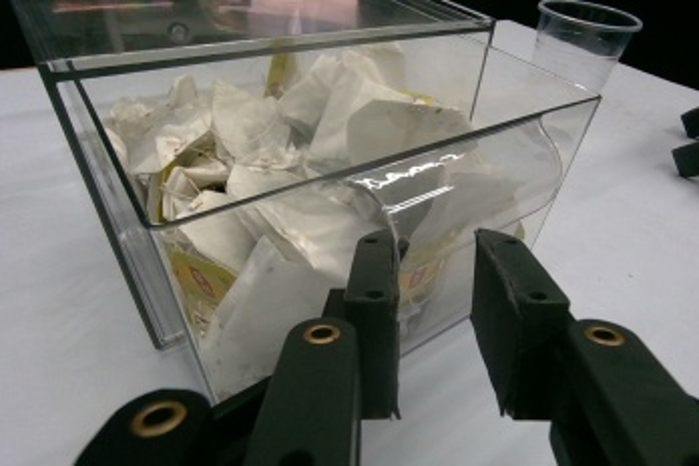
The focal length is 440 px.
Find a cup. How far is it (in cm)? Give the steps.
Location: (583, 31)
Edge pixels: (538, 23), (620, 56)
Span in pixels = √((620 − 538)² + (56 − 23)²) = 88 px
Physical span ≈ 6.0 cm
Depth = focal length × physical span ÷ span in pixels = 440 × 6.0 ÷ 88 = 30.0 cm
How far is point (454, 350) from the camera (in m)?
0.190
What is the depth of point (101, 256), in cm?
20.7
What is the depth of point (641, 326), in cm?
21.3
